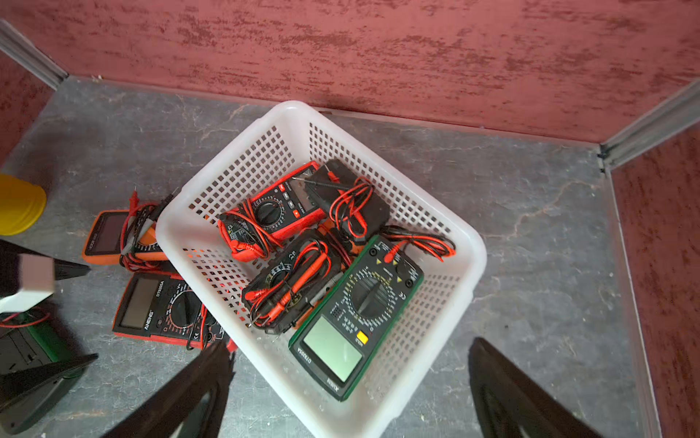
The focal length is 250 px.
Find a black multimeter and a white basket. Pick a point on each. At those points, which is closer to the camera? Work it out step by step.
Black multimeter: at (334, 345), depth ≈ 28.3 cm
White basket: at (292, 135), depth ≈ 39.7 cm
Depths: 28.3 < 39.7
Answer: black multimeter
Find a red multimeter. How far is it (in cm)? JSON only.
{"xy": [285, 210], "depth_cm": 36.2}
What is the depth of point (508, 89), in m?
0.404
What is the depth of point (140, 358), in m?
0.360
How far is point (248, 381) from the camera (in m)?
0.345
